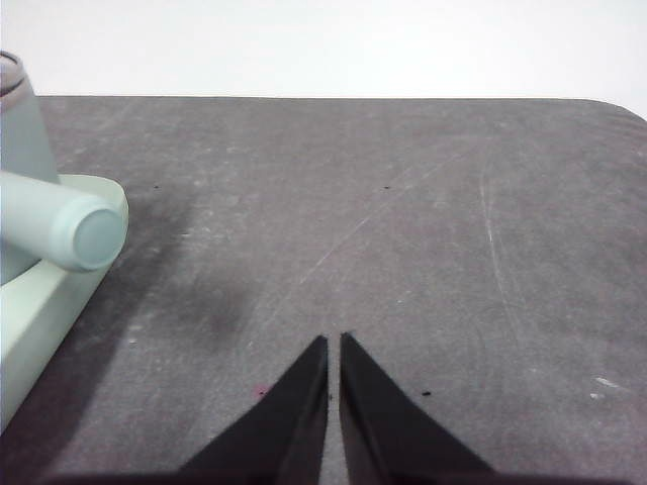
Looking through the camera, the spot at pixel (5, 171) is about 20.6 cm away.
The camera's distance to the spot at pixel (534, 219) comes out to 39.9 cm.
The spot at pixel (223, 21) lies at roughly 62.1 cm from the camera.
Measured from the camera, the spot at pixel (262, 257) is 34.8 cm away.
The spot at pixel (447, 342) sits 28.0 cm from the camera.
The distance between the lens and the spot at pixel (312, 385) is 9.2 cm.
